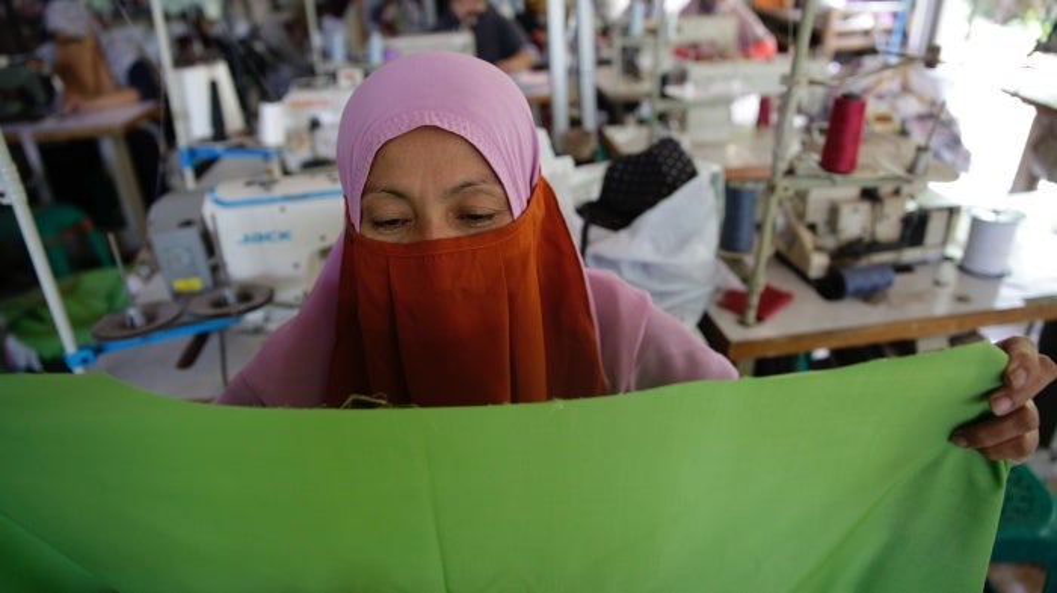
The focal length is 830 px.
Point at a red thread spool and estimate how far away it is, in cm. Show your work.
Position in the image: (844, 133)
Edge pixels: (835, 172), (852, 92)
Size in the image = √((852 - 835)² + (172 - 92)²) = 82 px
Physical size ≈ 13.9 cm
Depth = focal length × physical size / size in the image = 830 × 13.9 / 82 = 140.7 cm
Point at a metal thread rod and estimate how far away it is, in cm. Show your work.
Position in the image: (132, 307)
Edge pixels: (109, 233), (138, 326)
Size in the image = √((138 - 109)² + (326 - 233)²) = 97 px
Physical size ≈ 15.0 cm
Depth = focal length × physical size / size in the image = 830 × 15.0 / 97 = 128.4 cm
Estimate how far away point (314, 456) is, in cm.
64.1
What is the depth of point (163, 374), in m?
1.443
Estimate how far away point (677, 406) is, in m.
0.641
